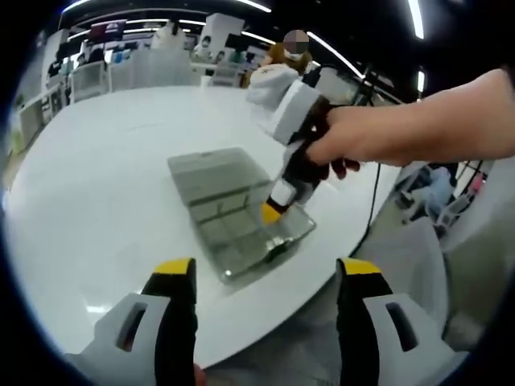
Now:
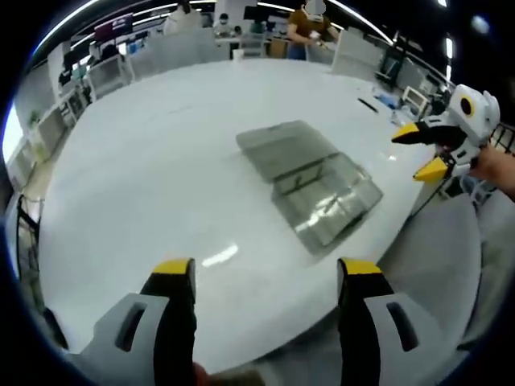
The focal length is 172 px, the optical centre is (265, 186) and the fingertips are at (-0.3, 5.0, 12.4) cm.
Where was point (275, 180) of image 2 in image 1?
[190, 205]
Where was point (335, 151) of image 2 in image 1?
[265, 180]
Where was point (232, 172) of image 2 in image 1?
[162, 194]
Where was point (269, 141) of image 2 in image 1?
[200, 166]
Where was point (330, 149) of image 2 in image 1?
[261, 177]
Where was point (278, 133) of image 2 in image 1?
[211, 160]
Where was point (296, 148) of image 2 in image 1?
[224, 175]
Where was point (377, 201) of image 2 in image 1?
[309, 231]
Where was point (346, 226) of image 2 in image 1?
[267, 257]
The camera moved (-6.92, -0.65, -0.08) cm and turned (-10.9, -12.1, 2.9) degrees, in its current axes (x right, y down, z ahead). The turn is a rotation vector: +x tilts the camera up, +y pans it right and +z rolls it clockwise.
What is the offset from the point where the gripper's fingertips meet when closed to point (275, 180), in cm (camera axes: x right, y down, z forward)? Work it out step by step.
Same point in image 1: (190, 205)
Lens distortion: too large to triangulate
Depth by eye ~ 24.4 cm
Right of the camera = (x - centre x) * depth / focal length = (275 - 265) * 24.4 / 172 = 1.4 cm
Down from the camera = (y - centre y) * depth / focal length = (180 - 186) * 24.4 / 172 = -0.9 cm
From the fingertips = (right, down, depth) - fingertips = (1.4, -0.9, 24.4) - (-0.3, 5.0, 12.4) = (1.7, -5.9, 12.0) cm
If I closed now, would that point be between the fingertips? no
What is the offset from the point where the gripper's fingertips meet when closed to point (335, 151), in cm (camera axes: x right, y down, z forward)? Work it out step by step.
Same point in image 1: (265, 180)
Lens distortion: too large to triangulate
Depth by eye ~ 30.7 cm
Right of the camera ~ 13.5 cm
Down from the camera ~ -6.8 cm
From the fingertips = (right, down, depth) - fingertips = (13.5, -6.8, 30.7) - (-0.3, 5.0, 12.4) = (13.8, -11.8, 18.3) cm
If I closed now, would that point be between the fingertips? no
